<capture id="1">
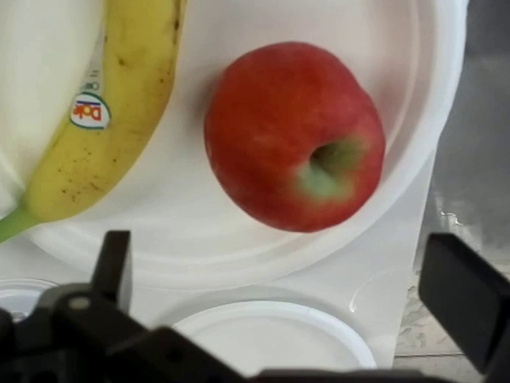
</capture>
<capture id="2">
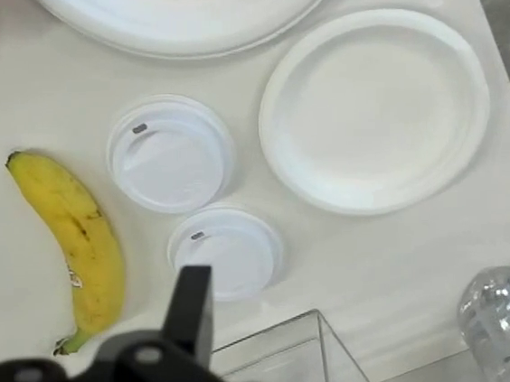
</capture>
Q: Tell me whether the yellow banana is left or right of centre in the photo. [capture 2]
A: left
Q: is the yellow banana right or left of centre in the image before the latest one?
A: left
